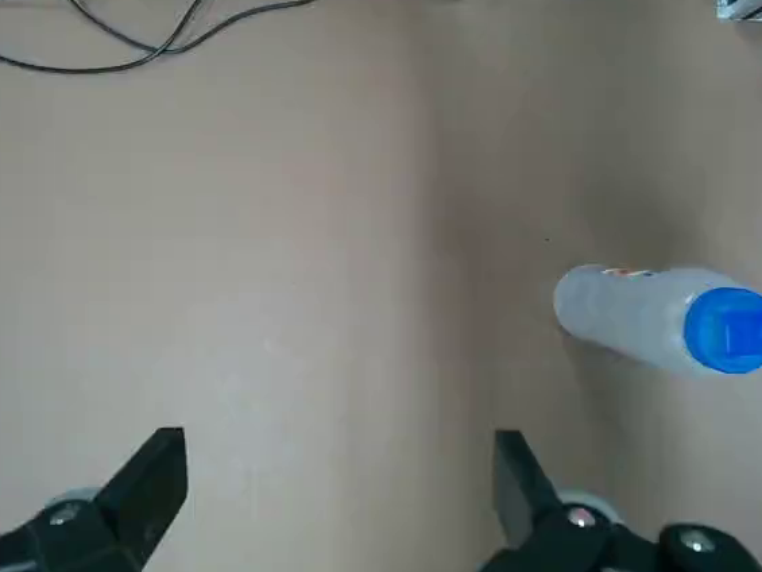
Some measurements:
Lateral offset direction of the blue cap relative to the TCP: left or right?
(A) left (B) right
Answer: (B) right
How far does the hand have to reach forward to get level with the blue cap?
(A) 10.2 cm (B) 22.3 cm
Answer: (B) 22.3 cm
